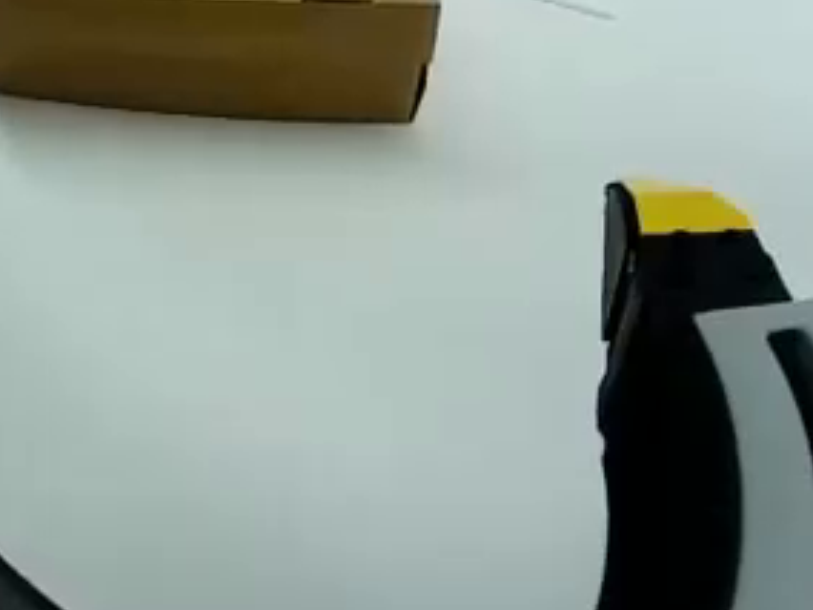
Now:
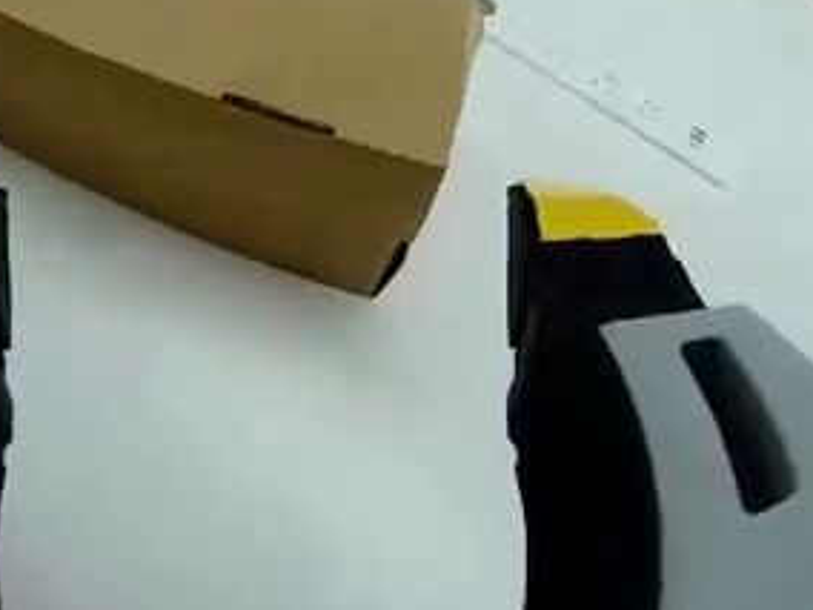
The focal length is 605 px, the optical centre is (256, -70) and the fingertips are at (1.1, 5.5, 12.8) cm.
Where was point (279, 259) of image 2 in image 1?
[338, 115]
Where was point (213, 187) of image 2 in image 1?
[293, 71]
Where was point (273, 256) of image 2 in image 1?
[333, 115]
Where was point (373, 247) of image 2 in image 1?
[406, 76]
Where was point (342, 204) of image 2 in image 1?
[383, 51]
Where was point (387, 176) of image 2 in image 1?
[409, 20]
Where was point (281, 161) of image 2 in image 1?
[341, 32]
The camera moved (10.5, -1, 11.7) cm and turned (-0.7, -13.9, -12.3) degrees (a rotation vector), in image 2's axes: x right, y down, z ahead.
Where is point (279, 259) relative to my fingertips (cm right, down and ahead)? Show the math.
Same point in image 1: (338, 115)
Lens distortion: large, but it mostly cancels out here
Without the rotation = (338, 115) rotated by (0.7, 13.9, 12.3) degrees = (450, 147)
Disparity in x = 450 - 279 = 171 px
Pixels from centre = 450 - 256 = 194 px
Depth = (focal length * move right - pixels from centre * move ahead) / disparity = (605 * 10.5 - 194 * 11.7) / 171 = (6352.5 - 2269.8) / 171 = 4082.7 / 171 = 23.9 cm
Right of the camera: about 1.0 cm
Down from the camera: about 14.6 cm
Offset = (right, down, depth) - fingertips = (1.0, 14.6, 23.9) - (1.1, 5.5, 12.8) = (-0.1, 9.1, 11.1) cm
Between the fingers? no
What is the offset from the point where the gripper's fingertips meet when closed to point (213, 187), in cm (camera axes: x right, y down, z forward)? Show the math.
Same point in image 1: (293, 71)
Lens distortion: large, but it mostly cancels out here
Without the rotation = (293, 71) rotated by (0.7, 13.9, 12.3) degrees = (412, 90)
Disparity in x = 412 - 213 = 199 px
Pixels from centre = 412 - 256 = 156 px
Depth = (focal length * move right - pixels from centre * move ahead) / disparity = (605 * 10.5 - 156 * 11.7) / 199 = (6352.5 - 1825.2) / 199 = 4527.3 / 199 = 22.8 cm
Right of the camera: about -1.8 cm
Down from the camera: about 10.4 cm
Offset = (right, down, depth) - fingertips = (-1.8, 10.4, 22.8) - (1.1, 5.5, 12.8) = (-2.9, 4.9, 10.0) cm
Between the fingers? no
